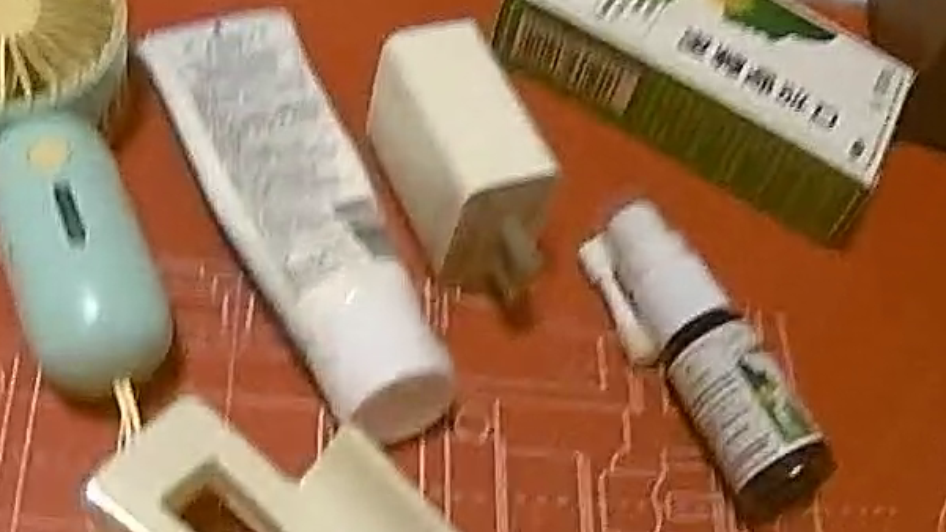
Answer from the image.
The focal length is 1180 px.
I'm trying to figure out which is smaller in real life, the white charger plug or the white-and-green box near x=756, y=93. Which is it?
A) the white-and-green box
B) the white charger plug
Answer:
B)
The white charger plug near x=468, y=164 needs to end up where the white-and-green box near x=756, y=93 is; how far left/right, up/down and forward/back should it go by the camera's axes?
A) right 0.082m, then up 0.025m, then forward 0.041m
B) left 0.082m, then up 0.025m, then forward 0.041m
C) right 0.082m, then down 0.025m, then forward 0.041m
D) left 0.082m, then down 0.025m, then forward 0.041m
Answer:
A)
